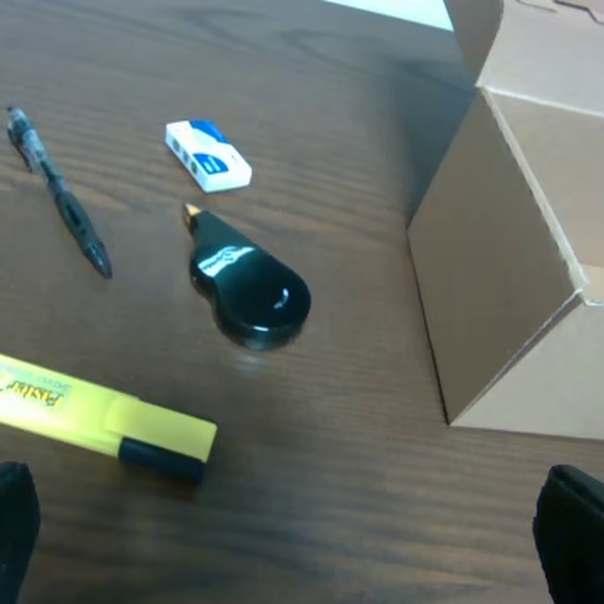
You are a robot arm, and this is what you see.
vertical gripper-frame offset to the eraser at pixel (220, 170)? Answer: 0.1 inches up
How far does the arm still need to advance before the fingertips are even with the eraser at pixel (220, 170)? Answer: 9.6 inches
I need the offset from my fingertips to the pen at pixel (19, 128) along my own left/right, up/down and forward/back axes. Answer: 5.9 inches left, 1.0 inches up and 9.8 inches forward
